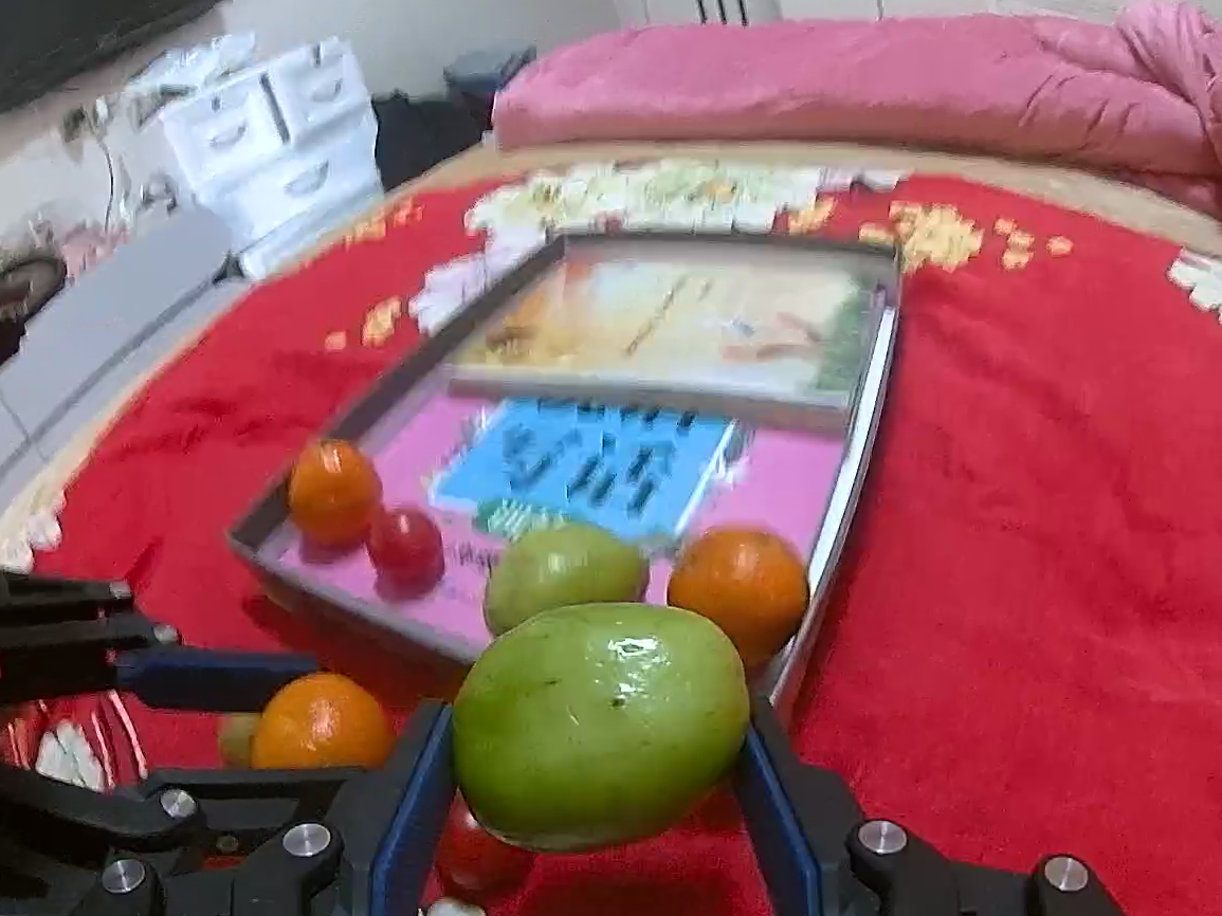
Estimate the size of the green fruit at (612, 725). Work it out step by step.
Physical size ≈ 4.7 cm
Edges: (454, 735), (748, 717)
Size in the image = √((748 − 454)² + (735 − 717)²) = 295 px
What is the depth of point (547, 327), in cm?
34.2
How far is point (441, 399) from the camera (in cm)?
33.1
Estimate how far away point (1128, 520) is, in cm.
18.0
